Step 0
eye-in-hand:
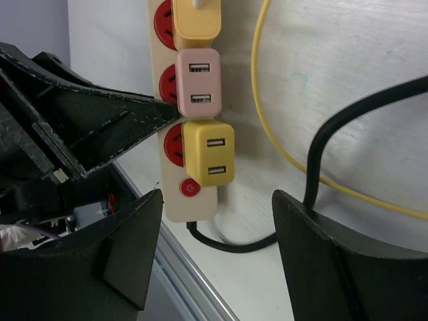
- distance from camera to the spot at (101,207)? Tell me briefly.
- About 532 mm.
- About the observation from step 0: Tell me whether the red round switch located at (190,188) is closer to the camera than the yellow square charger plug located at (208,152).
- No.
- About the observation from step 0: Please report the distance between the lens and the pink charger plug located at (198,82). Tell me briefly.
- 157 mm from the camera.
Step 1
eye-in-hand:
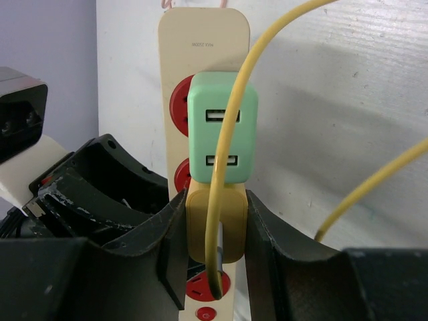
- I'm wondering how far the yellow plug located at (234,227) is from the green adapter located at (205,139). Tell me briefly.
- Estimated: 45 mm.
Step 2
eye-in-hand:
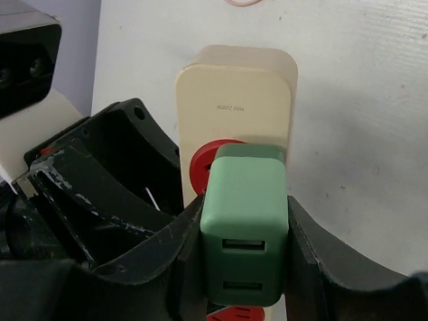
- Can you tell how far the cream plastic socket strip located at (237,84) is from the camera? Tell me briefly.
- Roughly 127 mm.
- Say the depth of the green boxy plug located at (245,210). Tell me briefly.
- Close to 109 mm.
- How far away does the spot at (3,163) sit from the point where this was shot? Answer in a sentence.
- Its depth is about 155 mm.
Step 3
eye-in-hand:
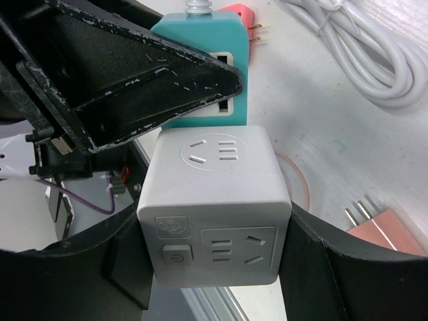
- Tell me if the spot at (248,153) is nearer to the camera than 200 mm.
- Yes.
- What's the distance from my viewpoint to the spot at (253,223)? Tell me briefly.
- 102 mm or so.
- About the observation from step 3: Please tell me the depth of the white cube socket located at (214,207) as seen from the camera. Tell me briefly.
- Maybe 98 mm.
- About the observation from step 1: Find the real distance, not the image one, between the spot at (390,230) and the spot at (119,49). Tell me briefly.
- Around 434 mm.
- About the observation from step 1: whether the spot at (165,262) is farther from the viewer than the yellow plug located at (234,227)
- No.
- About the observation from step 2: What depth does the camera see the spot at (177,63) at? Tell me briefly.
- Approximately 408 mm.
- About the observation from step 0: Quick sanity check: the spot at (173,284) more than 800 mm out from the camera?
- No.
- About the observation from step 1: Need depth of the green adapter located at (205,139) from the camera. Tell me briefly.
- Somewhere near 103 mm.
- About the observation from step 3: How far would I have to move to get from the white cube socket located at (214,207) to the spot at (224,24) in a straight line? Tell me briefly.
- approx 81 mm
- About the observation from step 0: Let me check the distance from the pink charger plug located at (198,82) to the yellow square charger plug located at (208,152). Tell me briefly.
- Close to 43 mm.
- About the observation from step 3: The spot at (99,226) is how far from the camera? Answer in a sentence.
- It's roughly 92 mm from the lens.
